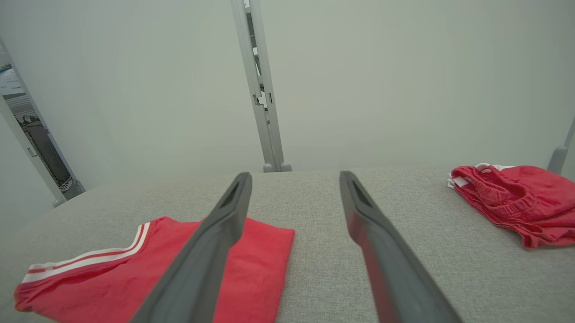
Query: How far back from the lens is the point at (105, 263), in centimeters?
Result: 23.0 cm
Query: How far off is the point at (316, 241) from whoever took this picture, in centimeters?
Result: 28.8 cm
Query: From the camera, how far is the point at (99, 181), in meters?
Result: 1.039 m
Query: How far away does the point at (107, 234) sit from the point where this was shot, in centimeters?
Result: 36.6 cm
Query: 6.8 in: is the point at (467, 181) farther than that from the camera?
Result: Yes
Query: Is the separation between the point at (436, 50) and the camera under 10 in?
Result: No
